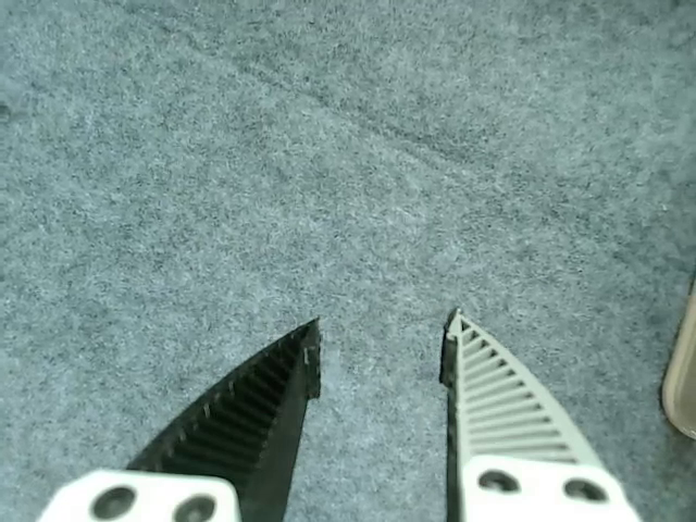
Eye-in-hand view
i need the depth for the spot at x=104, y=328 about 0.216m
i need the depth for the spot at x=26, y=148 about 0.218m
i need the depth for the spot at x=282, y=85 about 0.209m
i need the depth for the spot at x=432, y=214 about 0.204m
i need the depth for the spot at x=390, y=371 about 0.207m
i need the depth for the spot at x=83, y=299 about 0.217m
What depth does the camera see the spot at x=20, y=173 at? about 0.218m
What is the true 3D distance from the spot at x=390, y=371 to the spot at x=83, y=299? about 0.138m
